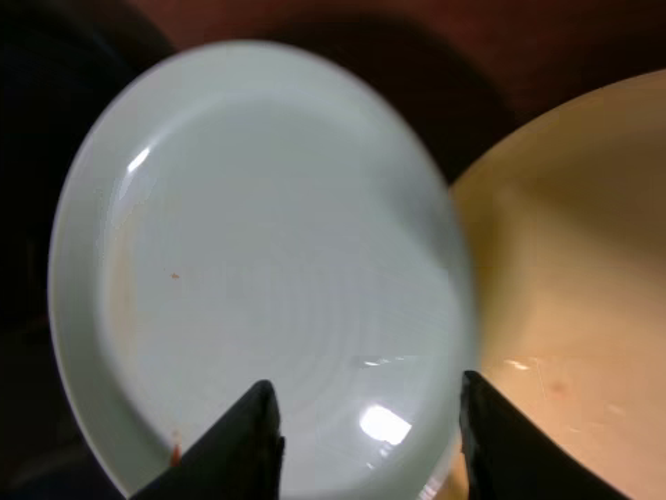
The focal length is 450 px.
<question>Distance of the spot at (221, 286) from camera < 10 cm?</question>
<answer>no</answer>
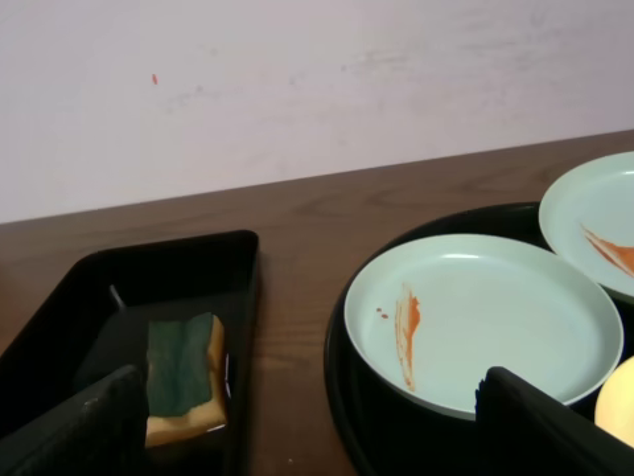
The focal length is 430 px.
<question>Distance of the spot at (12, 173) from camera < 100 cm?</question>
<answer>yes</answer>
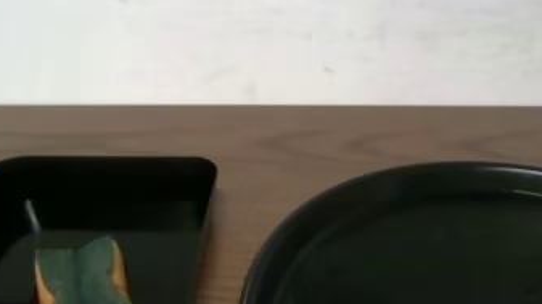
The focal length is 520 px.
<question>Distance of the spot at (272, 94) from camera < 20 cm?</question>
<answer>no</answer>
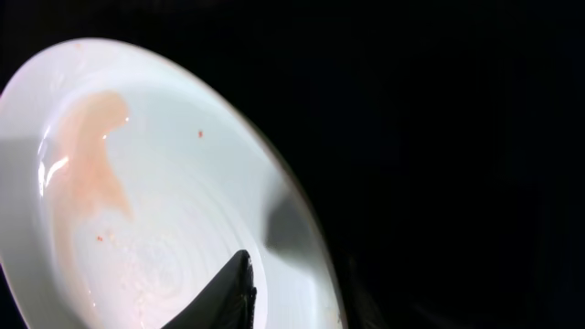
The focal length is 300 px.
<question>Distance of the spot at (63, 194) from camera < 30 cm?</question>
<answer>yes</answer>
